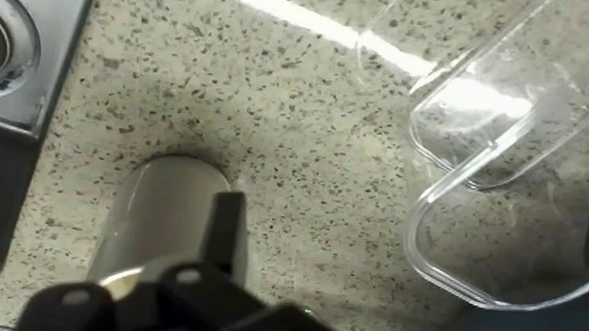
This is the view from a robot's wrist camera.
**Answer this for the image: the cup at (164, 205) closer to the camera than the point at (389, 257)?**
yes

**In three-dimensional space, how far apart are the point at (388, 130) and the cup at (164, 205)?**
~13.5 centimeters

**Checking: how far is the point at (388, 130) from my camera right now?**
~36.9 centimeters

**Estimate the distance that separates the point at (261, 48) and the point at (351, 2).**
~5.2 centimeters

